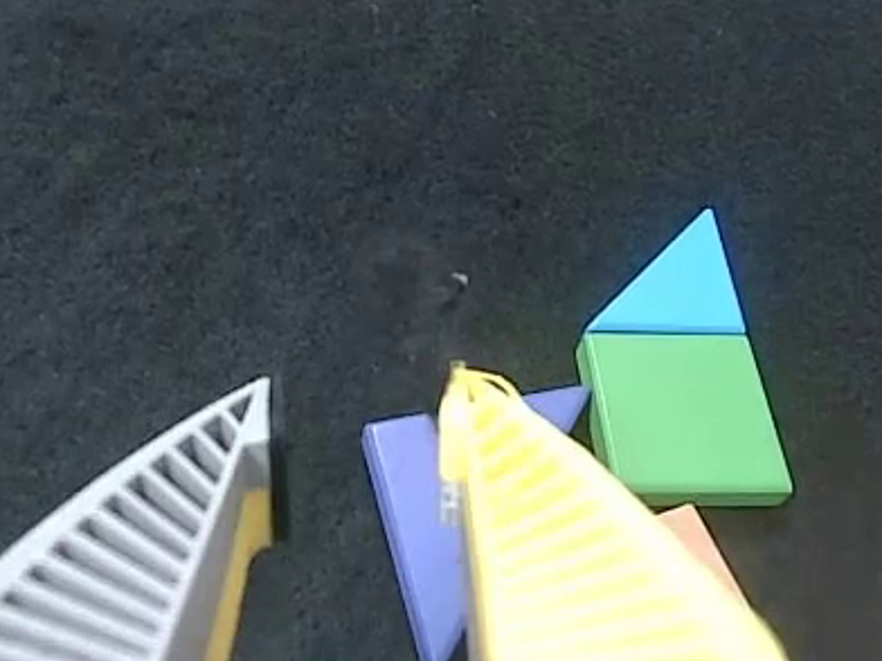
### After releasing the green square at pixel column 682, row 426, which way in the camera image should the wrist move to get to the purple triangle at pixel column 401, row 448, right or left?
A. left B. right
A

### Once the photo is flipped top to bottom, which side of the frame holds the green square at pixel column 682, row 426, right or left?
A. right B. left
A

